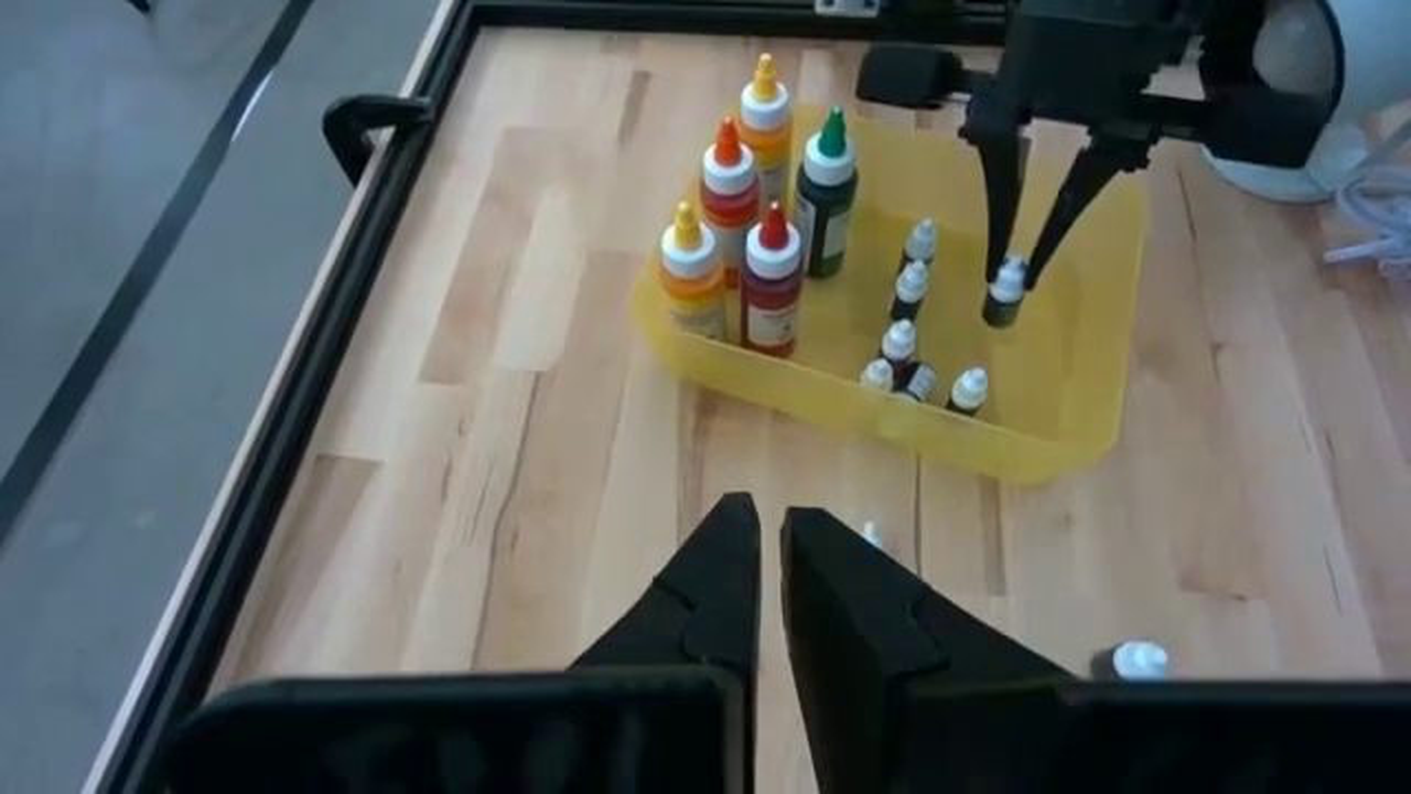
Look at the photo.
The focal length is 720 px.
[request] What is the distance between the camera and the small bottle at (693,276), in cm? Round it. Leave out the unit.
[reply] 37
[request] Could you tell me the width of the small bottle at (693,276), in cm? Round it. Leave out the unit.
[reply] 3
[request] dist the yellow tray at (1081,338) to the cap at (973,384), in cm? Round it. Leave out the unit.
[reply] 11
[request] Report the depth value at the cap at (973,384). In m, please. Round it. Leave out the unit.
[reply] 0.38
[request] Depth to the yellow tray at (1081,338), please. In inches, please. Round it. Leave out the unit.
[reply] 17
